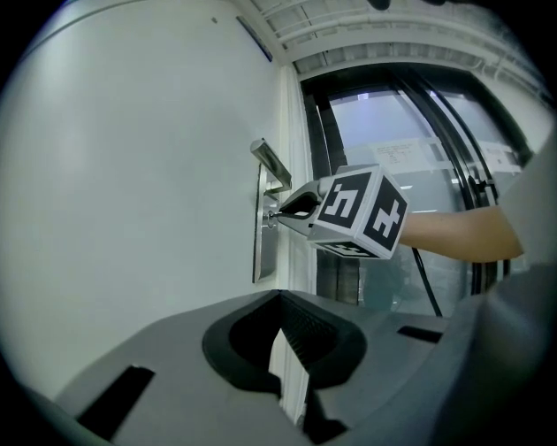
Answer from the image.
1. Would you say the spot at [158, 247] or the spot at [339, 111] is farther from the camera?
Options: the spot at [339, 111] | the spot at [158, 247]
the spot at [339, 111]
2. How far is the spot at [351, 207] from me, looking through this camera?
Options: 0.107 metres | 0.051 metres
0.107 metres
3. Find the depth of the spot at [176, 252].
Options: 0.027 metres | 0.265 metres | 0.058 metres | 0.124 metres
0.124 metres
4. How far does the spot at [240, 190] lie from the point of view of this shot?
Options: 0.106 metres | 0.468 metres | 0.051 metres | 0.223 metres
0.223 metres
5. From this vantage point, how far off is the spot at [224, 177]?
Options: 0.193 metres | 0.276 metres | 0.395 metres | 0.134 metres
0.193 metres
